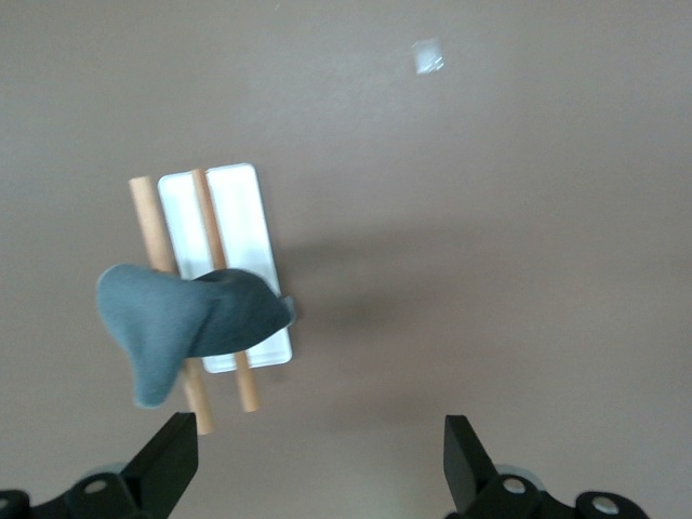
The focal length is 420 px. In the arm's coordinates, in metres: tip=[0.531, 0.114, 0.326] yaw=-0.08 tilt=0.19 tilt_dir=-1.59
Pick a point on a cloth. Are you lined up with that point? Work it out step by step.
Cloth: pixel (190, 320)
Going straight down, the gripper lands at: (336, 239)
Offset right in the picture ≈ -0.112 m
Offset up in the picture ≈ -0.026 m
Picture right, in the arm's axes = (cos(yaw), sin(yaw)) = (cos(-0.08), sin(-0.08)) = (0.997, -0.080)
Picture up, in the arm's axes = (-sin(yaw), cos(yaw)) = (0.080, 0.997)
Move = offset right × picture right + offset up × picture up = -0.112 × (0.997, -0.080) + (-0.026) × (0.080, 0.997) = (-0.114, -0.017) m
Goal = tip + move = (0.531, 0.114) + (-0.114, -0.017) = (0.417, 0.097) m
Distance to move = √((-0.114)² + (-0.017)²) = 0.115 m
Lined up (within 0.02 m)? 0.115 ≥ 0.02, so no
